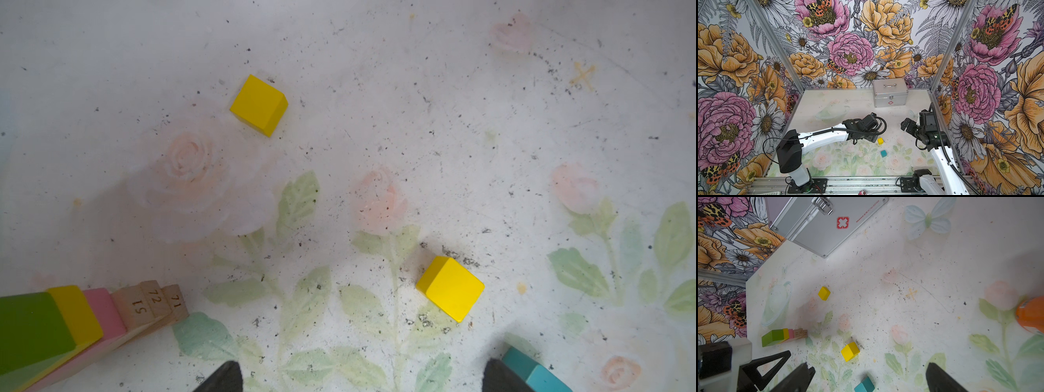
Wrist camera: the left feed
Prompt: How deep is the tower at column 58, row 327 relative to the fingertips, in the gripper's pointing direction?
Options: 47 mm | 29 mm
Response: 29 mm

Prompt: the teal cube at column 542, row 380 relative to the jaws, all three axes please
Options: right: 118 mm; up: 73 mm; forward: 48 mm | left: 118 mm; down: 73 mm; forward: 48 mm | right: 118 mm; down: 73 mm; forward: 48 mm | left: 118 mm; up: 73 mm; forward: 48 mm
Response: right: 118 mm; down: 73 mm; forward: 48 mm

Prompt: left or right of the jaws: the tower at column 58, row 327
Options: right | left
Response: left

